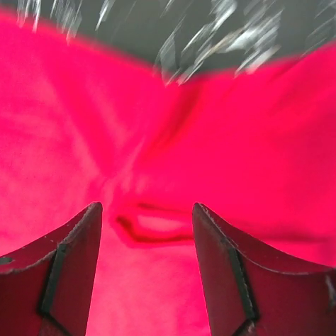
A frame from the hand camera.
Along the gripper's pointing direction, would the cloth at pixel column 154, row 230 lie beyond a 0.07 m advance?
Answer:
no
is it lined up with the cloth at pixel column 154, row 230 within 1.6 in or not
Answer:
no
